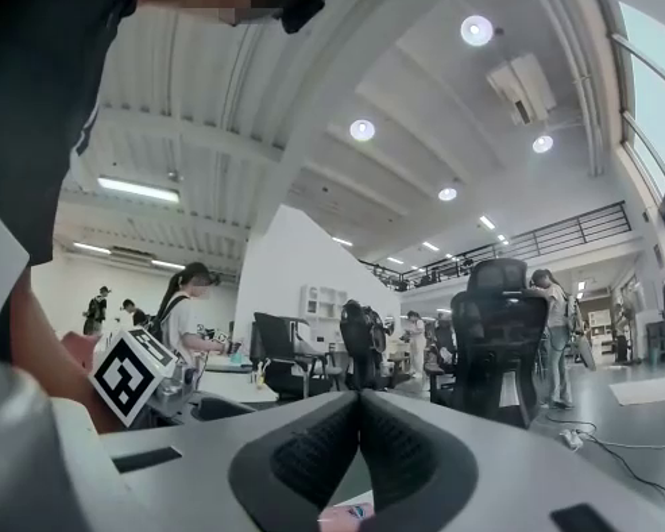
- pixel (240, 215) distance from viewpoint: 329cm
- Euclidean pixel (449, 135)–pixel (461, 191): 228cm
- pixel (461, 191) distance to camera: 599cm
- which nearer pixel (270, 286) vs pixel (266, 212): pixel (266, 212)
- pixel (248, 188) vs pixel (510, 411) nearer: pixel (510, 411)
- distance from pixel (248, 188) to pixel (266, 212): 41cm
